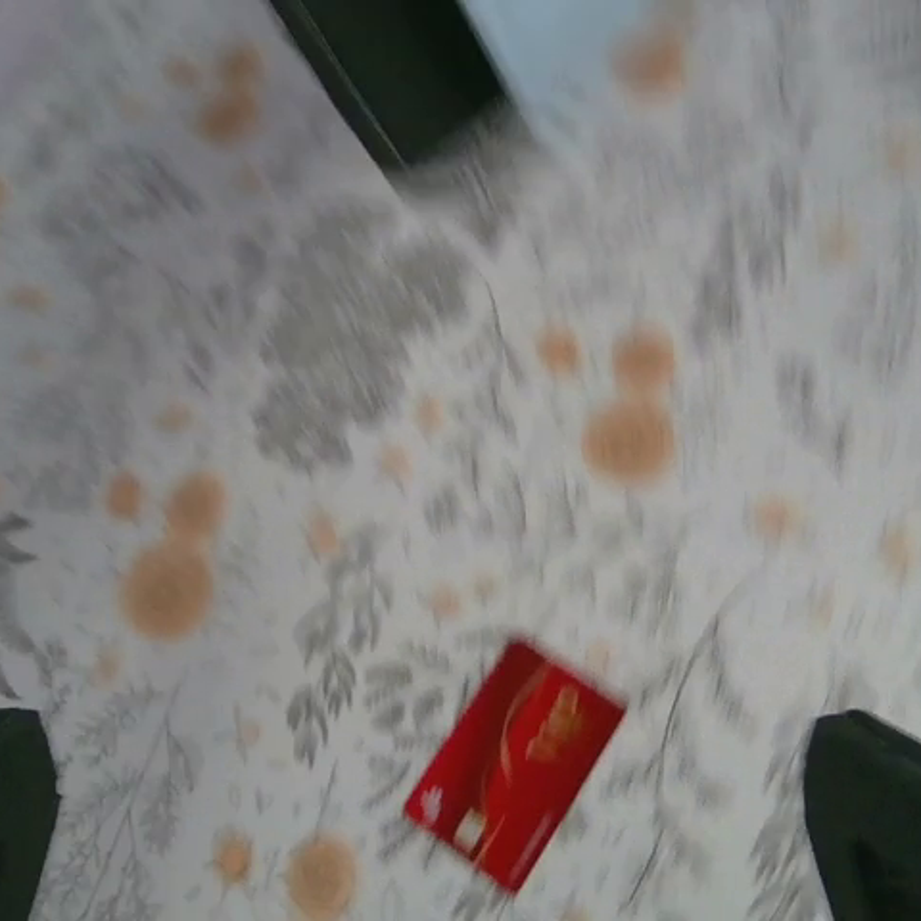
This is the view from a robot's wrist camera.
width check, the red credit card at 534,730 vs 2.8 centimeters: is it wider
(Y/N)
Y.

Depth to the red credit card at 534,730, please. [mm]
330 millimeters.

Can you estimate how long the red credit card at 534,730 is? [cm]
8.1 centimeters.

